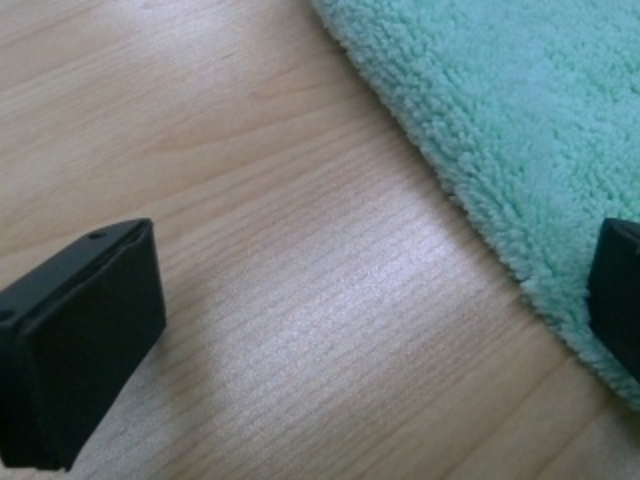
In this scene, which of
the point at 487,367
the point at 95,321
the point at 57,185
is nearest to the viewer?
the point at 95,321

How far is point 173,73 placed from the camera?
13.3cm

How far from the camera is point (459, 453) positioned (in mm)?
85

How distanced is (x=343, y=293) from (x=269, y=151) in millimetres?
45

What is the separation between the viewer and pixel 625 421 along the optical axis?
0.085m

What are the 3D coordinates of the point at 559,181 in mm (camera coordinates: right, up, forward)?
(53, 13, 93)

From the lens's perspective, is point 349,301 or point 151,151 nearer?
point 349,301

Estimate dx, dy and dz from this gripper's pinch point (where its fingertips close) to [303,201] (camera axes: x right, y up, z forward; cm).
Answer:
(-1.6, 0.5, 0.5)

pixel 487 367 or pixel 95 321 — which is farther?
pixel 487 367

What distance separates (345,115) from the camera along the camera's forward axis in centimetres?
12.2

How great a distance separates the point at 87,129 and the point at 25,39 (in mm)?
46

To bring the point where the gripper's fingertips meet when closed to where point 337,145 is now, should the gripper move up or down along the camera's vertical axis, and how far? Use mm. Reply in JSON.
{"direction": "up", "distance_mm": 21}

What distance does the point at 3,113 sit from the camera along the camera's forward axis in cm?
13.0

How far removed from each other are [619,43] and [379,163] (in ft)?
0.235

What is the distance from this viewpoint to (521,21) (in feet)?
0.373

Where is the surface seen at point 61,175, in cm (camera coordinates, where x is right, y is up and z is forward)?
(-6.9, 1.7, 12.0)

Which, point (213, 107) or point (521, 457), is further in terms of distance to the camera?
point (213, 107)

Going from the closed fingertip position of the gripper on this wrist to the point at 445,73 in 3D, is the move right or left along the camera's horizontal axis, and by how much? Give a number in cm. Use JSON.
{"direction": "right", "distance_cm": 1.8}

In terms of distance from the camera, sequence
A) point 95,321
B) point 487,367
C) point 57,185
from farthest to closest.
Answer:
point 57,185 > point 487,367 > point 95,321

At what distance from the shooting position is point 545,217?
0.293 feet

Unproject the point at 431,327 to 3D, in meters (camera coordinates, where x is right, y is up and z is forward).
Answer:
(0.025, -0.020, 0.096)

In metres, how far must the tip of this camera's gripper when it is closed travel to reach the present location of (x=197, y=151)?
0.050

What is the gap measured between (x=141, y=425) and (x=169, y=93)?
0.090 m

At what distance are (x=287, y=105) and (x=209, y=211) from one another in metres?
0.039

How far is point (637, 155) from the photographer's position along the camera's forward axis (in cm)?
9.5

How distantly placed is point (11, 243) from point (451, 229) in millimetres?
109

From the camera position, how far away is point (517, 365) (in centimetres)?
9.1
